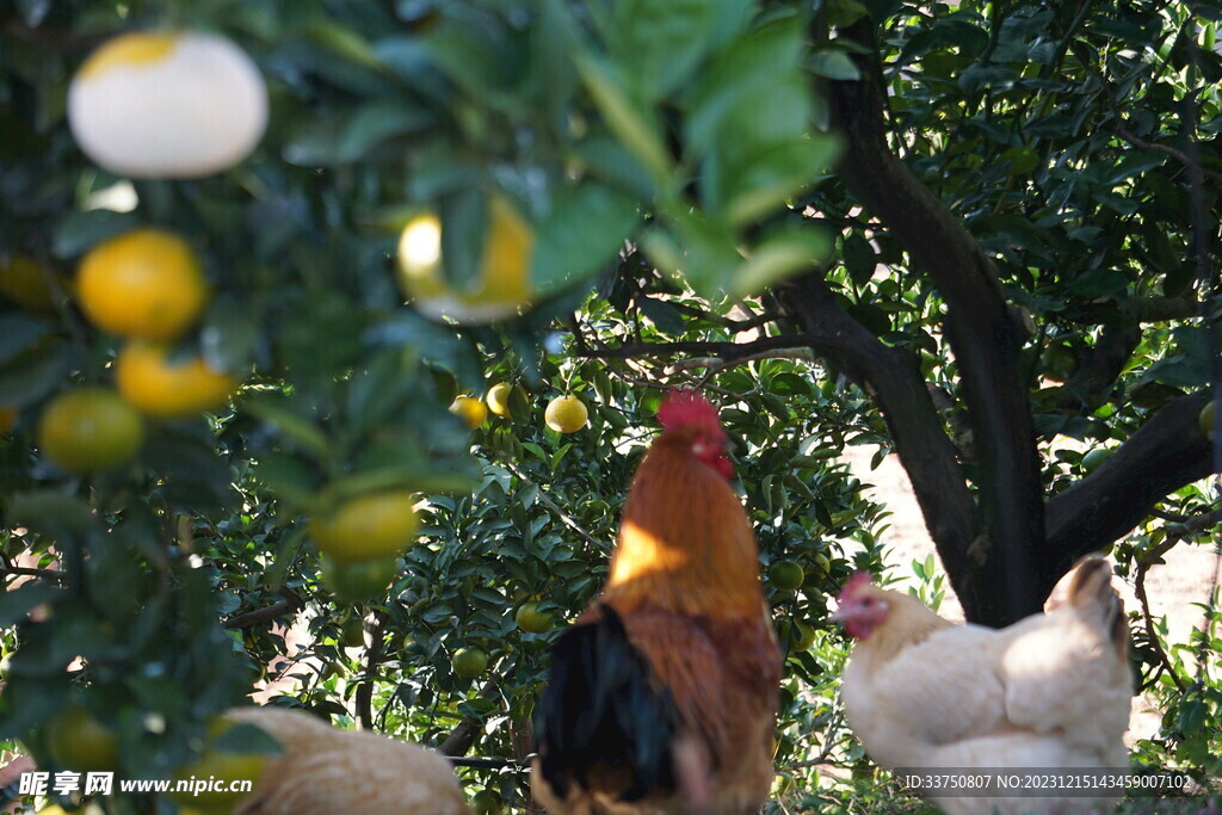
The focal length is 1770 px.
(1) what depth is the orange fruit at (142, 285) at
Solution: 869 mm
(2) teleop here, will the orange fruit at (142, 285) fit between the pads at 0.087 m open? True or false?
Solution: True
